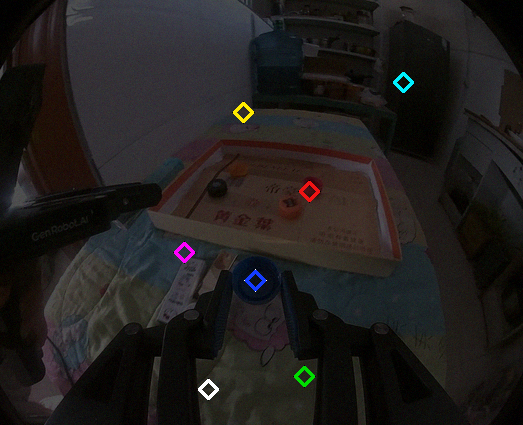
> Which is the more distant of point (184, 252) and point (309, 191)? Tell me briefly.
Between point (184, 252) and point (309, 191), the more distant from the lens is point (309, 191).
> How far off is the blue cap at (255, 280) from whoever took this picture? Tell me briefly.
The blue cap at (255, 280) lies at roughly 12 centimetres from the camera.
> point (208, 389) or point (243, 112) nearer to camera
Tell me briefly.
Looking at point (208, 389) and point (243, 112), the camera sits closer to point (208, 389).
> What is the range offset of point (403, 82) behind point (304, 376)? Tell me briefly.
Point (403, 82) is farther from the camera than point (304, 376) by 102 centimetres.
